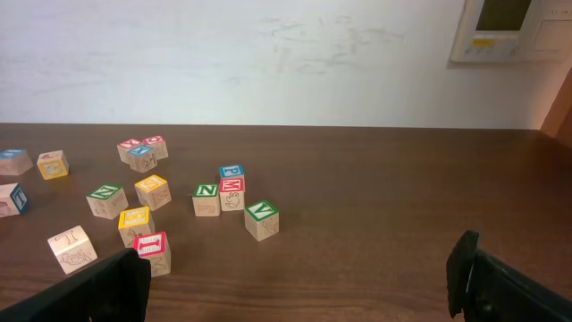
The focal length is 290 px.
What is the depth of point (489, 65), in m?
0.57
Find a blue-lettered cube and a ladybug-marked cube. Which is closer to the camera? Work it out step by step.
Blue-lettered cube: at (16, 164), depth ≈ 44.3 cm
Ladybug-marked cube: at (105, 199), depth ≈ 34.8 cm
Comparison: 34.8 < 44.3
Closer: ladybug-marked cube
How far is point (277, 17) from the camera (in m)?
0.53
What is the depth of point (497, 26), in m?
0.54
